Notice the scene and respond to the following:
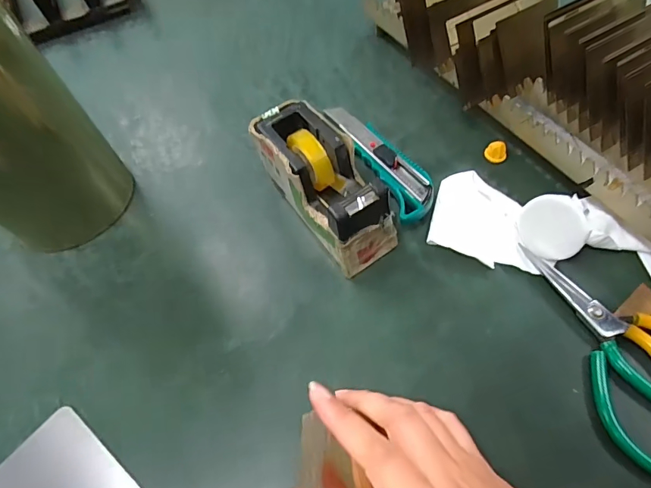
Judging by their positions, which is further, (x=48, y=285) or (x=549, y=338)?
(x=48, y=285)

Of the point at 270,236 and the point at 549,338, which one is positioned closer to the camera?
the point at 549,338

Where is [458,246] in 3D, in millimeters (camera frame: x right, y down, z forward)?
(113, 2, 353)

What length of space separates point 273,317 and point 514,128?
0.920 feet

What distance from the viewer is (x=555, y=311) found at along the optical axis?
32.1cm

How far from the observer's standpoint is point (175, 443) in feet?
0.98

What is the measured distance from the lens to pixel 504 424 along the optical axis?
28.5cm

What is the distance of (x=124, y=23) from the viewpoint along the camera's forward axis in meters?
0.61

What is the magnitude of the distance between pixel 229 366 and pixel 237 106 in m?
0.29

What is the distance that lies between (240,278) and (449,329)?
0.17m

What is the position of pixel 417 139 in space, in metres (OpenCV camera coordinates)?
(0.095, -0.108, 0.430)

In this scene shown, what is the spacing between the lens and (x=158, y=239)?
1.304 feet

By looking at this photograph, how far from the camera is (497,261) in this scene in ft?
1.14

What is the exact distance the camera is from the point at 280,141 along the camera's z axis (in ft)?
1.13

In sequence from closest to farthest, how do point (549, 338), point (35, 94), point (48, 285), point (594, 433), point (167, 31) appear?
point (594, 433), point (549, 338), point (35, 94), point (48, 285), point (167, 31)

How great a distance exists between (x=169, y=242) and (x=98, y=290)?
2.69 inches

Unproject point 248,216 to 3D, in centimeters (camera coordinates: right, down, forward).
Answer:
(-7.1, -2.6, 40.4)

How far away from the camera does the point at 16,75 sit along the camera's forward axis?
33.5 cm

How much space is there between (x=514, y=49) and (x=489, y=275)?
9.54 inches

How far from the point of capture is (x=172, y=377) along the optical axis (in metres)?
0.32

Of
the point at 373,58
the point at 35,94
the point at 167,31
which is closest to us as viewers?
the point at 35,94

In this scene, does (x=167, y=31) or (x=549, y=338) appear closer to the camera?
(x=549, y=338)

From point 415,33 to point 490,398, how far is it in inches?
13.25
